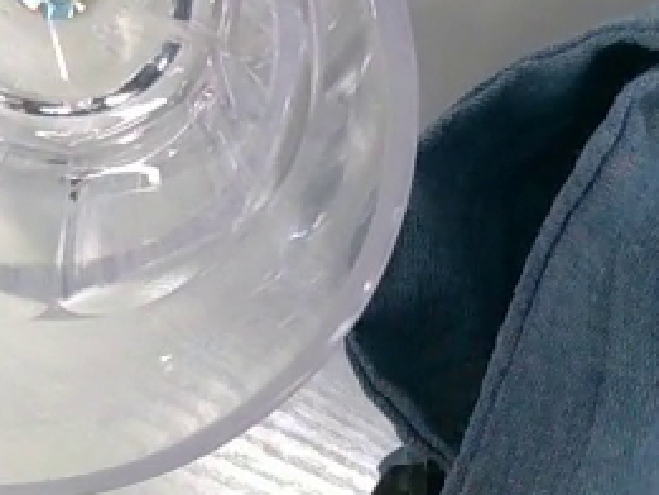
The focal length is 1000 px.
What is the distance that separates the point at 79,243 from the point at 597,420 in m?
0.10

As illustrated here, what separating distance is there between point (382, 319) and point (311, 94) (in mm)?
39

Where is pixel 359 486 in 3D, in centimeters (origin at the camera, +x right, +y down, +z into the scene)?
(0.7, 5.4, 22.4)

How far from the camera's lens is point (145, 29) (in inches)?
7.16

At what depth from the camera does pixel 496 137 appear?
6.42 inches

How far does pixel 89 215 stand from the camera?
184mm

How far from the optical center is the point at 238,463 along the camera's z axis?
0.713ft

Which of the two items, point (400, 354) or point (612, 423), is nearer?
point (612, 423)

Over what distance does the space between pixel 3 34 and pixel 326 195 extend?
0.06 metres

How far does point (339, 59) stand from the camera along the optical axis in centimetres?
16.6

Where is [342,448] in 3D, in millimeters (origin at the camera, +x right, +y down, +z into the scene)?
(3, 45, 219)

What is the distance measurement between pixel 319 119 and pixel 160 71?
3.2 centimetres

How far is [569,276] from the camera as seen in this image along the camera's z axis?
0.14 metres

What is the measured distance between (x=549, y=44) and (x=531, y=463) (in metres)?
0.09

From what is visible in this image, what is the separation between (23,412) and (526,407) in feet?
0.33

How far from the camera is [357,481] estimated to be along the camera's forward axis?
0.22m

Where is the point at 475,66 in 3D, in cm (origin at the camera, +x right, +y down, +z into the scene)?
(2.8, -3.3, 18.9)

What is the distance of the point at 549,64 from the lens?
0.513 ft

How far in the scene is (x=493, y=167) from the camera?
165mm
